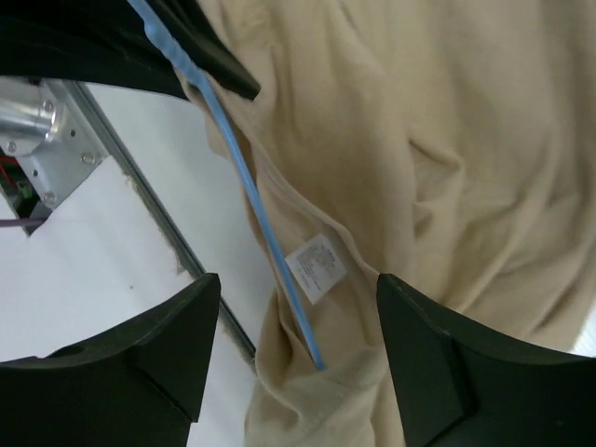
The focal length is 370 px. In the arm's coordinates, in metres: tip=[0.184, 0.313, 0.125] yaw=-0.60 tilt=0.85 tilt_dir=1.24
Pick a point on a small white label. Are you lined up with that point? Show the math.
Small white label: at (315, 264)
Spot straight below the gripper: (336, 257)
Gap right in the image ≈ -0.013 m
Gap up in the image ≈ -0.004 m
Image right, in the arm's axes = (cos(yaw), sin(yaw)) = (cos(-0.60), sin(-0.60)) = (0.825, -0.565)
Image up, in the arm's axes = (-sin(yaw), cos(yaw)) = (0.565, 0.825)
Move = gap right × image right + gap up × image up = -0.013 × (0.825, -0.565) + (-0.004) × (0.565, 0.825) = (-0.013, 0.004) m
New position = tip + move = (0.184, 0.313) + (-0.013, 0.004) = (0.171, 0.317) m
Length of the move = √((-0.013)² + 0.004²) = 0.014 m
Lined up (within 0.02 m)? 0.014 < 0.02, so yes
